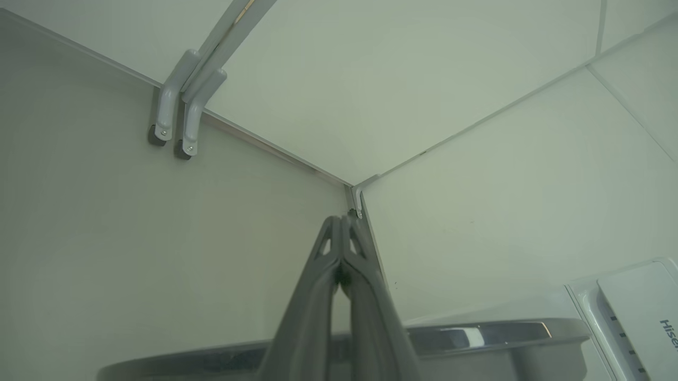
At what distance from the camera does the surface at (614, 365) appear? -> About 30 centimeters.
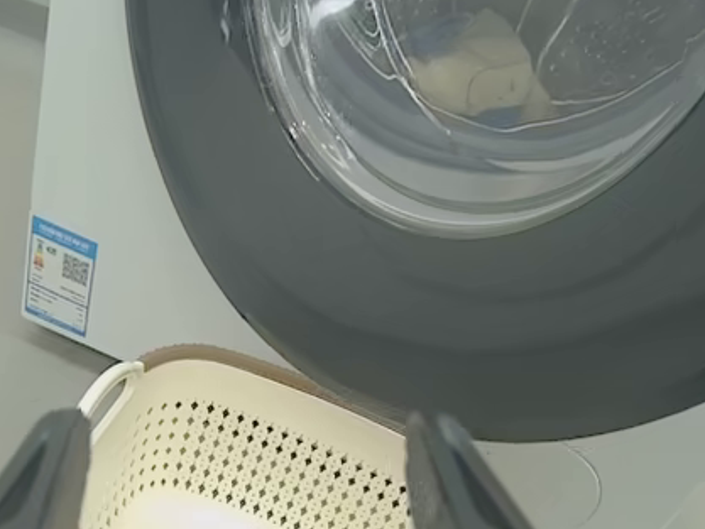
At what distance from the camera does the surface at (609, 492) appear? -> About 67 centimeters.
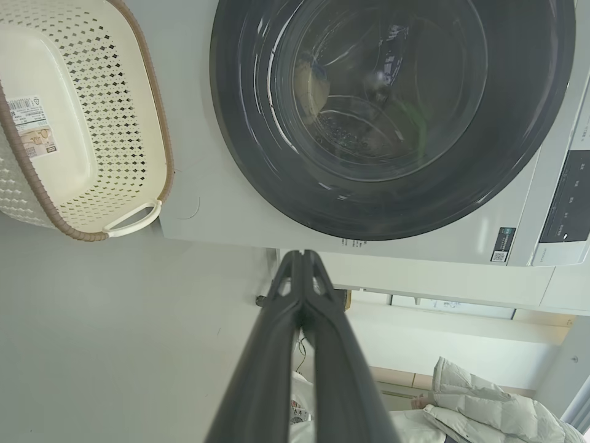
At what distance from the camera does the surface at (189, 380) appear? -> About 93 centimeters.
